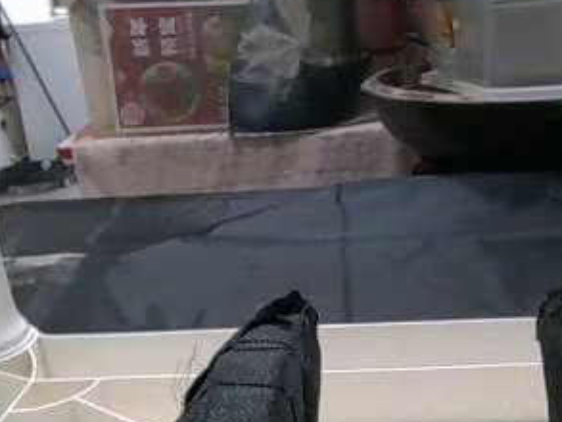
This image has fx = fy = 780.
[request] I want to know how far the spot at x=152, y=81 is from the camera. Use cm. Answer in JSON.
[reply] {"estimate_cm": 123}
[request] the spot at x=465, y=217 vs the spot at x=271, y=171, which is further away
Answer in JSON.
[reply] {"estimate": "spot at x=271, y=171"}
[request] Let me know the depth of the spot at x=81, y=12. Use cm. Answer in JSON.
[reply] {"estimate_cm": 121}
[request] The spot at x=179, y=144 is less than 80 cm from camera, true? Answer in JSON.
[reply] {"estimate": false}
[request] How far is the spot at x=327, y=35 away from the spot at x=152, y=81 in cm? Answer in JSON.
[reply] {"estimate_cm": 28}
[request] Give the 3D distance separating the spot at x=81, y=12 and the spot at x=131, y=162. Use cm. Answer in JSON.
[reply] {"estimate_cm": 23}
